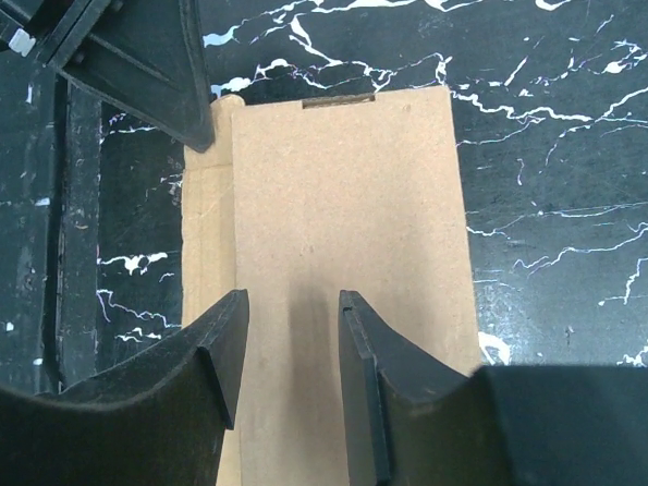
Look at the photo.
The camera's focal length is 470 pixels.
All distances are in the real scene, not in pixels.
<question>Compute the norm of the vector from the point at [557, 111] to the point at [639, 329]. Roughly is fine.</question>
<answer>Just about 11 cm.</answer>
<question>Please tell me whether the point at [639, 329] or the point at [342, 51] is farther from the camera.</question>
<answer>It would be the point at [342, 51].</answer>
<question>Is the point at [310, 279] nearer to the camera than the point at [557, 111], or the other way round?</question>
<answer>The point at [310, 279] is closer to the camera.</answer>
